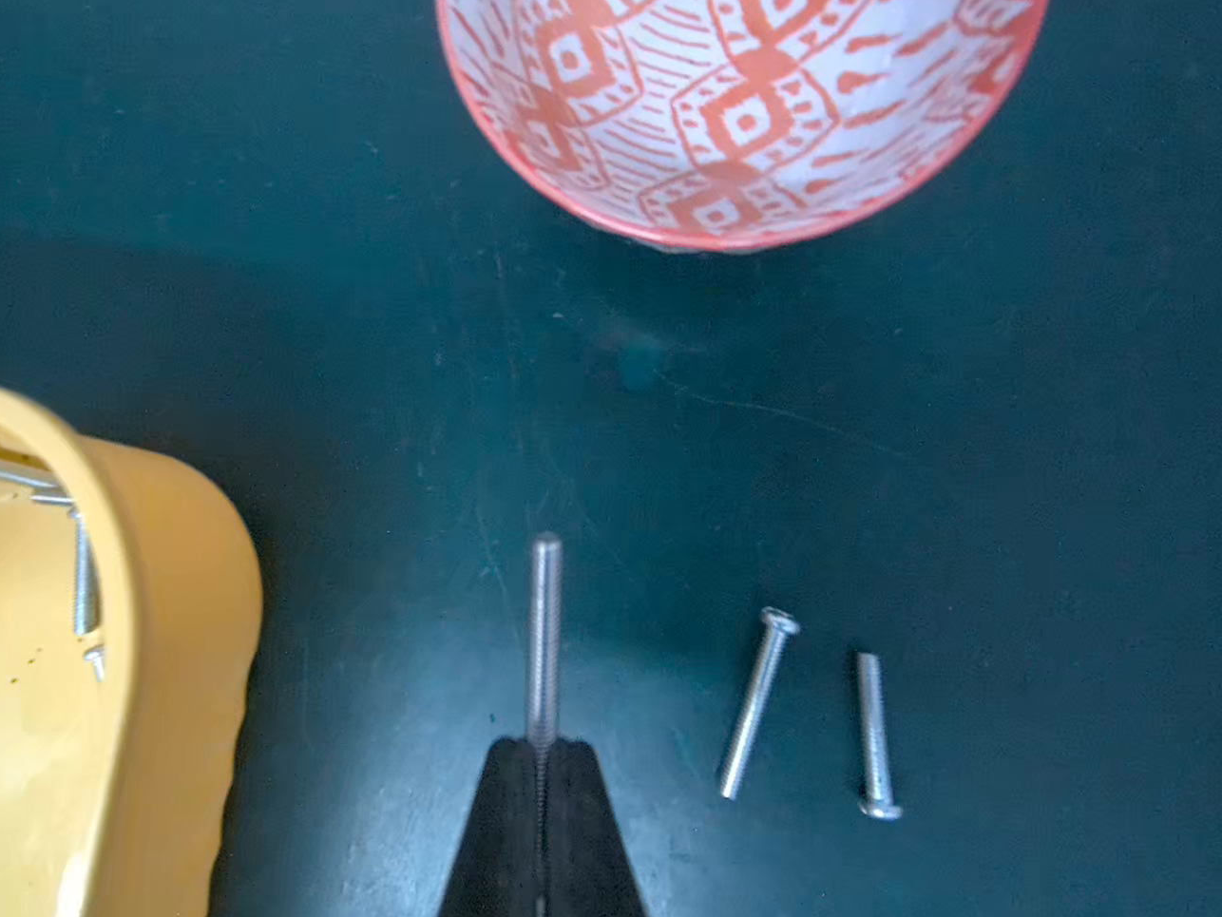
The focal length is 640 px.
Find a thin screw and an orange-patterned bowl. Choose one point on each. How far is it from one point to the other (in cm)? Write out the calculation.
Thin screw: pixel (776, 623), depth ≈ 15.8 cm
Orange-patterned bowl: pixel (732, 41), depth ≈ 17.4 cm
Difference in the image plane ≈ 14.3 cm
Depth difference = 17.4 - 15.8 = 1.6 cm
Distance = √(difference in the image plane² + depth difference²) = √(14.3² + 1.6²) = 14.4 cm
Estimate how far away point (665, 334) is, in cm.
17.6
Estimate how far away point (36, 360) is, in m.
0.204
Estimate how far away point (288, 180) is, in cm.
20.1
